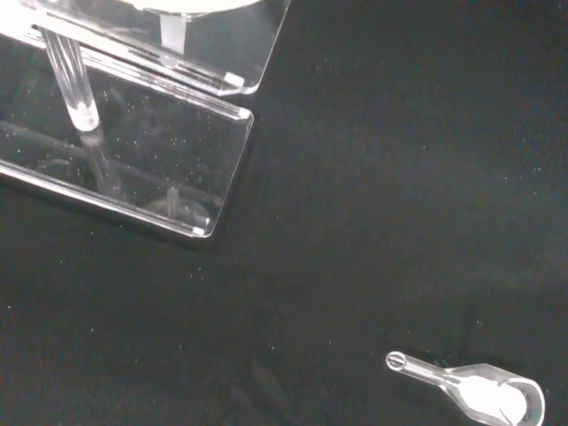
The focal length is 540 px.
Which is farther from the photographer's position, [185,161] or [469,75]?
[469,75]

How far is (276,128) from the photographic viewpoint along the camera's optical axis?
0.38 metres

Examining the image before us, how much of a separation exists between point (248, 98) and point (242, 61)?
196 millimetres

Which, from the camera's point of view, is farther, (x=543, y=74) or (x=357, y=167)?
(x=543, y=74)

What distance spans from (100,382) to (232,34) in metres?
0.22

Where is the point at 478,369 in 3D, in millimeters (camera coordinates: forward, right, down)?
(340, 119, 97)

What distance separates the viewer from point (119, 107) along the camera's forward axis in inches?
14.11

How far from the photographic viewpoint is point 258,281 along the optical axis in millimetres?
346

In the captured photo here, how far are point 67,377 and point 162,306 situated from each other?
2.53 inches

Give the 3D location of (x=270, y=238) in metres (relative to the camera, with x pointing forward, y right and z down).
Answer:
(0.356, -0.011, 0.016)

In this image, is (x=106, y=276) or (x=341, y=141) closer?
(x=106, y=276)

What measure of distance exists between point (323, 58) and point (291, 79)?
3.2 cm

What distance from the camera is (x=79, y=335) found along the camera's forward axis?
0.32 m

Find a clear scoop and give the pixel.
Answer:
(472, 395)

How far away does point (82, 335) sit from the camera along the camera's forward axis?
0.32 m

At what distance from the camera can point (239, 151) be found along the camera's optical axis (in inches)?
14.46

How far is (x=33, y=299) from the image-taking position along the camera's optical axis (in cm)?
31.7

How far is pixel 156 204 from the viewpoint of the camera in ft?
1.13
